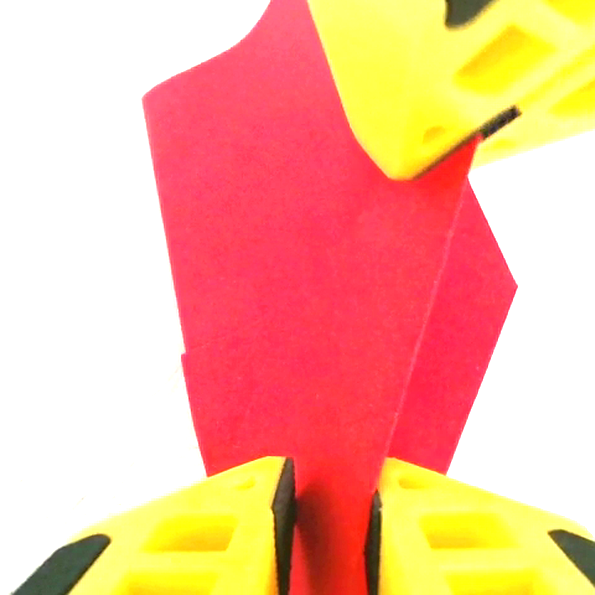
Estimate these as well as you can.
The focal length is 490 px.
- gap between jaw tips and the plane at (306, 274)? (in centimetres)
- 5.4 centimetres
